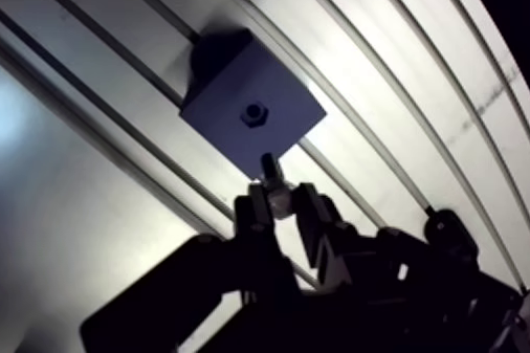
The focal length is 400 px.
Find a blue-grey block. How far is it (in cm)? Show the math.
Location: (250, 108)
Edges: (204, 138), (279, 61)
Size in the image = √((279 − 204)² + (138 − 61)²) = 107 px
Actual size ≈ 7.4 cm
Distance = focal length × actual size ÷ size in the image = 400 × 7.4 ÷ 107 = 27.7 cm
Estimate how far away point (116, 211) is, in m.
0.382
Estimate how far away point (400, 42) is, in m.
0.315
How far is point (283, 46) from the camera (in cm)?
32.8
